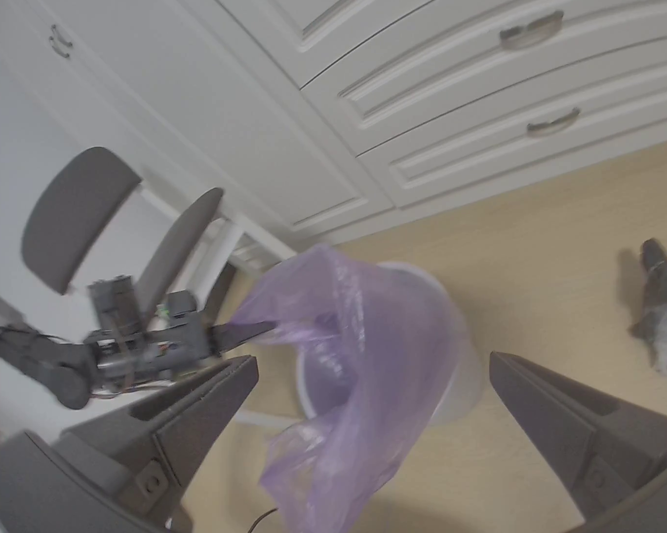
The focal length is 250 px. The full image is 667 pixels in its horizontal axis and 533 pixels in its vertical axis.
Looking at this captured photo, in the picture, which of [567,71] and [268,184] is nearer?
[567,71]

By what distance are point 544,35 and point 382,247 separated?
1.999ft

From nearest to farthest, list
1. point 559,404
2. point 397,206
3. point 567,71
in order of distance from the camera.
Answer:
point 559,404 < point 567,71 < point 397,206

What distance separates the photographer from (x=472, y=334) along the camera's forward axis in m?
0.431

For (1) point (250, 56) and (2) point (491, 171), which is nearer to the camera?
(1) point (250, 56)

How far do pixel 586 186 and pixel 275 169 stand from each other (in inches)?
28.59

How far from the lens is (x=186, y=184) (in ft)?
2.357

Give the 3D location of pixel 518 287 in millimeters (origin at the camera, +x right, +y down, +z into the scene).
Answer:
(347, 49, 403)

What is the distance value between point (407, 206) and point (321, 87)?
0.363 metres

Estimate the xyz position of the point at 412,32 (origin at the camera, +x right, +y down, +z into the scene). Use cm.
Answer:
(10.9, -34.7, 26.8)

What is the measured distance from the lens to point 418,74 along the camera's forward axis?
32.3 cm

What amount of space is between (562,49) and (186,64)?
685mm

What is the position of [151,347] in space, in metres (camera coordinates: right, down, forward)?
(-0.201, 0.093, 0.246)

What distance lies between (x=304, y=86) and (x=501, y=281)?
532 millimetres

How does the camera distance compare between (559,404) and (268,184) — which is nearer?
(559,404)

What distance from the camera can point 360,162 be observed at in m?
0.521

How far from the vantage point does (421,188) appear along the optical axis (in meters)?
0.545

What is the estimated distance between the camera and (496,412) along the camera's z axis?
13.28 inches

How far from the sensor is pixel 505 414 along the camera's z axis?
0.325 meters

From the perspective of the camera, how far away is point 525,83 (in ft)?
0.898

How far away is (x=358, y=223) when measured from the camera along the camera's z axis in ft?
2.360

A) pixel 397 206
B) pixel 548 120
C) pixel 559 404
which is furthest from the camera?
pixel 397 206

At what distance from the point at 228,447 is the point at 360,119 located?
3.260 ft
